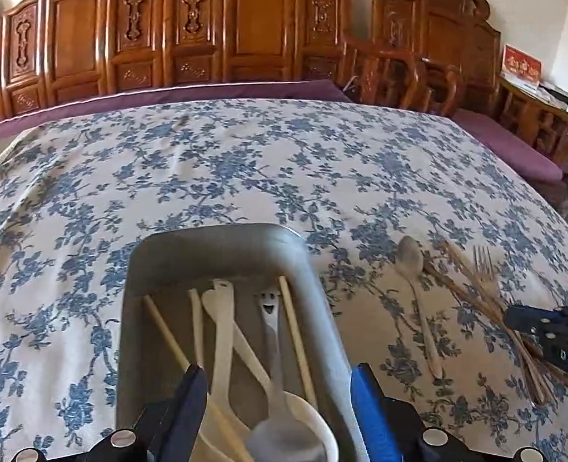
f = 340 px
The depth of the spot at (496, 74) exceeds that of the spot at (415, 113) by 59.3 cm.
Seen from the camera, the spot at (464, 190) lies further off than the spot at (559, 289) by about 14.8 cm.
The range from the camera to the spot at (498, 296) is 29.2 cm.
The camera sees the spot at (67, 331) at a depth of 21.8 cm.
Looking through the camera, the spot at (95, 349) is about 21.1 cm away.
